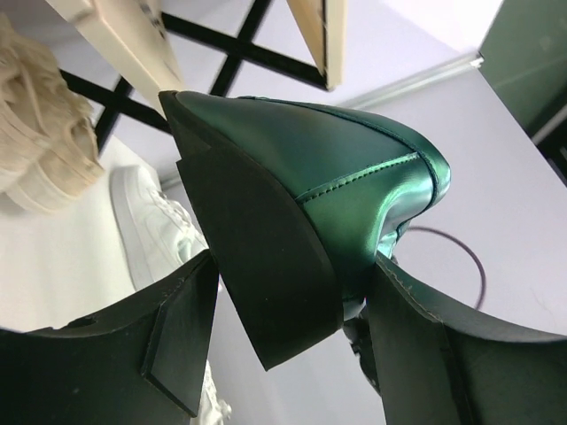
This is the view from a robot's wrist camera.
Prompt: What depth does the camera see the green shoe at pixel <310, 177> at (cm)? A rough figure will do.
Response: Close to 12 centimetres.

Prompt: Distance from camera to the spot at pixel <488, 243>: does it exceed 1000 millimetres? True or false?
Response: false

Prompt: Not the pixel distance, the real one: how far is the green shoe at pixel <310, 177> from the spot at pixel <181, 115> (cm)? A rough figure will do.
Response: I'd say 6 centimetres.

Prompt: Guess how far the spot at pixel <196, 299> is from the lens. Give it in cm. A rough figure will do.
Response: Maybe 11 centimetres.

